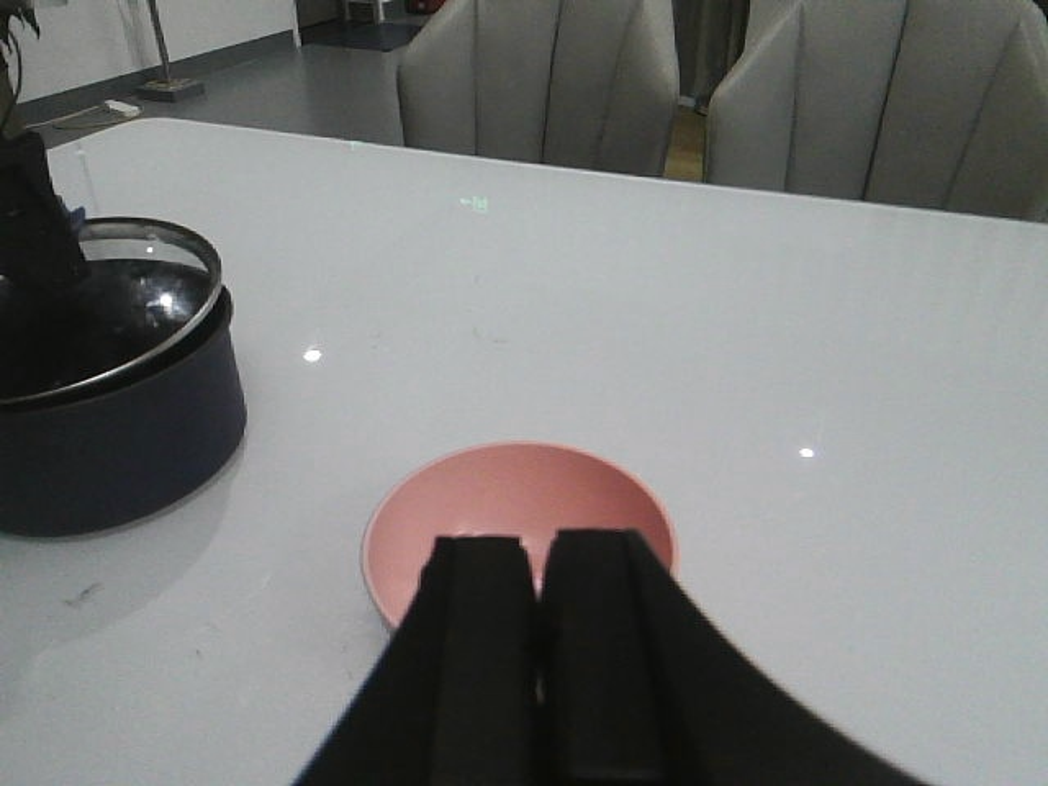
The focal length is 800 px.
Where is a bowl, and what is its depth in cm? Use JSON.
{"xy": [521, 490], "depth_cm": 41.1}
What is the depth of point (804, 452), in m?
0.491
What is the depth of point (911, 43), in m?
1.155
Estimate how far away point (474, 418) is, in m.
0.522
